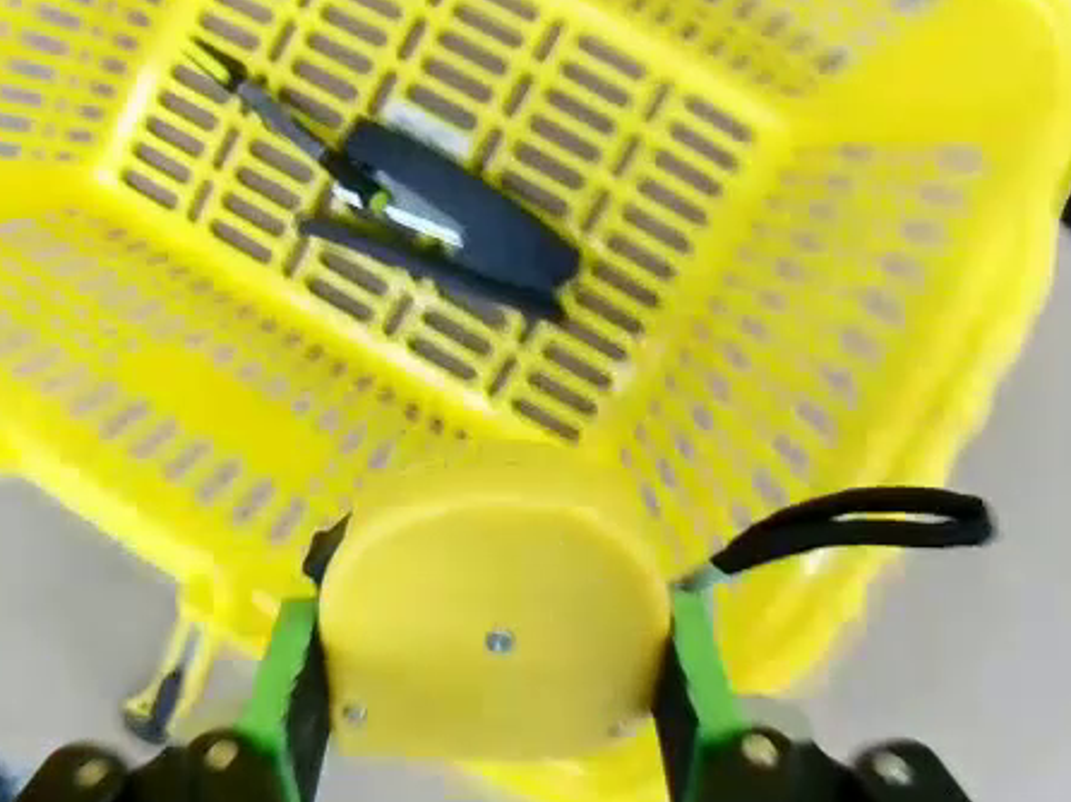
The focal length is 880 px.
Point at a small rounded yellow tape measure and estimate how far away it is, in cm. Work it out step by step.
Pixel: (495, 599)
Opposite edges: (320, 600), (666, 600)
Apparent size = 666 - 320 = 346 px
True size ≈ 5.1 cm
Depth = focal length * true size / apparent size = 880 * 5.1 / 346 = 13.0 cm
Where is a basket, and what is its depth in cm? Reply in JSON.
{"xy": [704, 22], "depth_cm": 31.4}
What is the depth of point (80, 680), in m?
0.447
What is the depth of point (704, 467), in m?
0.285
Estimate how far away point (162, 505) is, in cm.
22.8
